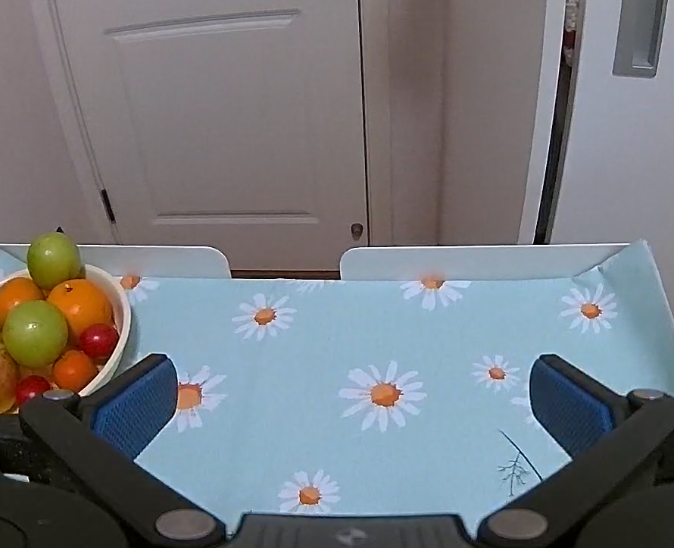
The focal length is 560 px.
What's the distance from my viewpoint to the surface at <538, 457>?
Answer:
Roughly 37.5 cm.
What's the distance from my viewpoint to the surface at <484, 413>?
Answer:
Roughly 41.0 cm.
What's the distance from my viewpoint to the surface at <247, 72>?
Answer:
Roughly 130.8 cm.
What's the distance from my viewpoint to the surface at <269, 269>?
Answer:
Roughly 172.9 cm.
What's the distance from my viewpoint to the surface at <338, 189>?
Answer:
Roughly 151.5 cm.
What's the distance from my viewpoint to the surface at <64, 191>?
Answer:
Roughly 146.0 cm.
